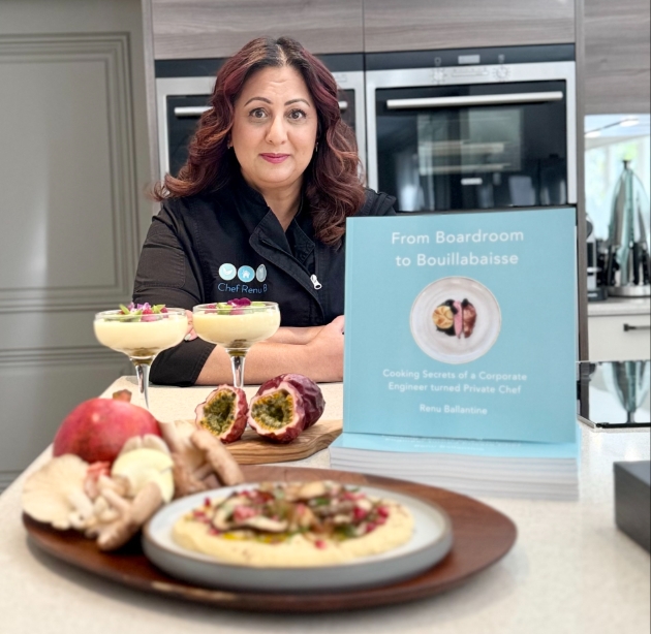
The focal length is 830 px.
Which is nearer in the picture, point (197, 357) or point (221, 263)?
point (197, 357)

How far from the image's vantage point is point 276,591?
557 mm

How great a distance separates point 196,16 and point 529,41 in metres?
1.23

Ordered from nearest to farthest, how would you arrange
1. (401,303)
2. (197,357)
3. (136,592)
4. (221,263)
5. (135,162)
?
(136,592), (401,303), (197,357), (221,263), (135,162)

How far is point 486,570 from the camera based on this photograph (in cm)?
63

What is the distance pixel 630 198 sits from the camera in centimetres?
375

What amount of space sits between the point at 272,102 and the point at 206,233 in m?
0.36

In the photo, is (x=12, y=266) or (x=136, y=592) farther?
(x=12, y=266)

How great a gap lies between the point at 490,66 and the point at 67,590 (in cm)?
279

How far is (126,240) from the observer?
12.5ft

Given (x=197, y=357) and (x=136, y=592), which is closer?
(x=136, y=592)

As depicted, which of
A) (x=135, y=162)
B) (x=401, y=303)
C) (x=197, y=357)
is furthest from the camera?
(x=135, y=162)

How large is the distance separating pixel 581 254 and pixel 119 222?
6.70ft

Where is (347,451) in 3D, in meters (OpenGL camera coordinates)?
(0.02, -0.15, -0.90)

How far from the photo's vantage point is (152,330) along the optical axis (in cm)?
117

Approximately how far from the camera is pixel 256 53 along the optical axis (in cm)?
206

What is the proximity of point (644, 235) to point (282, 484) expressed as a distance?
3395mm

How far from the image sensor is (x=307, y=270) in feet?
6.81

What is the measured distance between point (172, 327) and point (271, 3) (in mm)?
2170

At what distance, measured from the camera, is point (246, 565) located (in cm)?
56

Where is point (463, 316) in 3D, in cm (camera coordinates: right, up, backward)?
(15, 0, -89)

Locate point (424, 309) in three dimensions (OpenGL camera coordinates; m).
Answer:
(0.11, 0.01, -0.91)

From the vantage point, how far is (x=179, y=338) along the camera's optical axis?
4.01 ft
